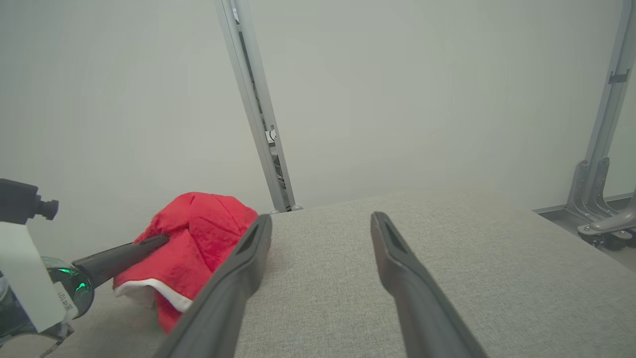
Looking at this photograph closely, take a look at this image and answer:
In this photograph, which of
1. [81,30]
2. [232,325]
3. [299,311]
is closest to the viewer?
[232,325]

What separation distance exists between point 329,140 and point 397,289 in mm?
666

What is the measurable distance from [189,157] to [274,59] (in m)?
0.364

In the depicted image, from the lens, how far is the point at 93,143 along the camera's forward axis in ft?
2.229

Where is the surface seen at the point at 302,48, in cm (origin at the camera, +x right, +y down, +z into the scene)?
(-3.8, -38.0, 61.2)

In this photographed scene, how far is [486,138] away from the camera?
2.345 ft

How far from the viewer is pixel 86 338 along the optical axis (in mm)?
263

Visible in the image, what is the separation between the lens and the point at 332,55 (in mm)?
619

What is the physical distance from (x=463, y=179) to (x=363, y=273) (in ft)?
2.132

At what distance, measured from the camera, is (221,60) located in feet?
2.020

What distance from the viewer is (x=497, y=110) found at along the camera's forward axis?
2.233 ft

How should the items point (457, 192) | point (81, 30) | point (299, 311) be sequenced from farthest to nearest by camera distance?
point (81, 30)
point (457, 192)
point (299, 311)

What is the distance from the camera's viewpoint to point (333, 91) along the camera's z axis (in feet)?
2.150

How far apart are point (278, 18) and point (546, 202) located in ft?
3.309

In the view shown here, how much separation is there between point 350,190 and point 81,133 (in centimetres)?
79.3

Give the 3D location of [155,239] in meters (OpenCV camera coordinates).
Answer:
(-0.171, 0.042, 0.256)

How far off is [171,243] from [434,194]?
0.426 metres

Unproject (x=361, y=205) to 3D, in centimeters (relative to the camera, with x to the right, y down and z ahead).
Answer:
(8.4, 1.0, 46.4)

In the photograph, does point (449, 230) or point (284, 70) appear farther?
point (284, 70)

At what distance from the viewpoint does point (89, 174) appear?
2.345ft

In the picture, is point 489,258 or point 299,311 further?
point 489,258

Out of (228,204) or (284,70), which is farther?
(284,70)

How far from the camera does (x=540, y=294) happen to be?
22.8 cm
